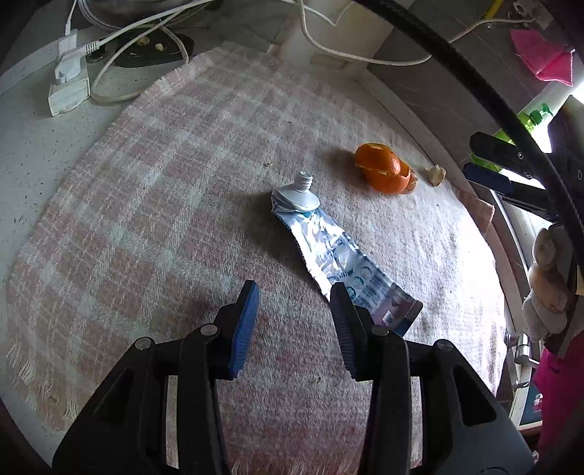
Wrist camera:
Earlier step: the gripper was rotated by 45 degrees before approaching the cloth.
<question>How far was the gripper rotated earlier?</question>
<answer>It was rotated by 45 degrees.</answer>
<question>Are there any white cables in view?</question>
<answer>Yes, there are white cables near the top of the photo.</answer>
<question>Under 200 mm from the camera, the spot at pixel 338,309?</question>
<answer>Yes</answer>
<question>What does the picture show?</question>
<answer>A robot gripper is over a checked cloth on which lie a flattened tube with a white cap, an orange peel-like item and a small beige piece.</answer>
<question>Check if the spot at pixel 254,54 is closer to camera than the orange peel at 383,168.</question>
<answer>No</answer>
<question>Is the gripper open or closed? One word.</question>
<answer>Open</answer>
